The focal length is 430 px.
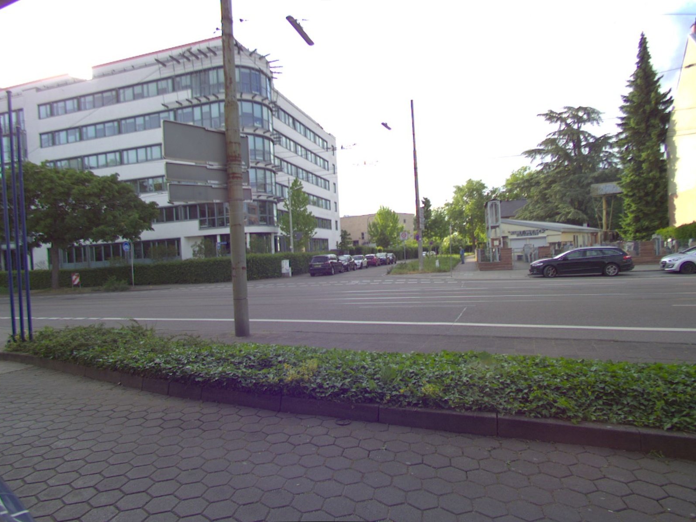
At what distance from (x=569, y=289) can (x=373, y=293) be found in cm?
736

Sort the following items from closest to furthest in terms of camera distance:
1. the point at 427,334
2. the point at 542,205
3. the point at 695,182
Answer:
the point at 427,334 → the point at 695,182 → the point at 542,205

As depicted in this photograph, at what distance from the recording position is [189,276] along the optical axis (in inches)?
1271

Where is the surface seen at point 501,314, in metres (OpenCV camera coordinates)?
(3.91, 1.32, 11.28)

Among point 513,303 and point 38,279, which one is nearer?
point 513,303

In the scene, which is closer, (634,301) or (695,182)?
(634,301)

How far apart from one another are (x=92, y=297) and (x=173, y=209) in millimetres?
17373

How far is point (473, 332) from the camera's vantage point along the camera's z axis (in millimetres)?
9338

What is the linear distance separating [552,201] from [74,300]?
6735cm

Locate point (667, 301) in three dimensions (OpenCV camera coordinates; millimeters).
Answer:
(8482, 1036, 11954)

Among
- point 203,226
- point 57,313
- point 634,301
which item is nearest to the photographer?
point 634,301

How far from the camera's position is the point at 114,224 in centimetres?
3000

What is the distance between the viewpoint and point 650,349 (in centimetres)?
679

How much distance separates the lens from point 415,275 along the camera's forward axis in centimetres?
3014

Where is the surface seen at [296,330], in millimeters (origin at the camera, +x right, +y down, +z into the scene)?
(-1277, 1647, 10583)

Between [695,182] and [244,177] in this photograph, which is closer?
[244,177]

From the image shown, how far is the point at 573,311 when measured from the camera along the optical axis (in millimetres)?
11241

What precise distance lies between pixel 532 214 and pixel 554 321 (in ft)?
227

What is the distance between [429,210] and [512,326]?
3068 cm

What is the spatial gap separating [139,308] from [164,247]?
81.5ft

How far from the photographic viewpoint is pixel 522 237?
42970 mm

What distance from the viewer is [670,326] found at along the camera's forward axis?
9.09 metres

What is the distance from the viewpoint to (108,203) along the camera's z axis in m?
30.6
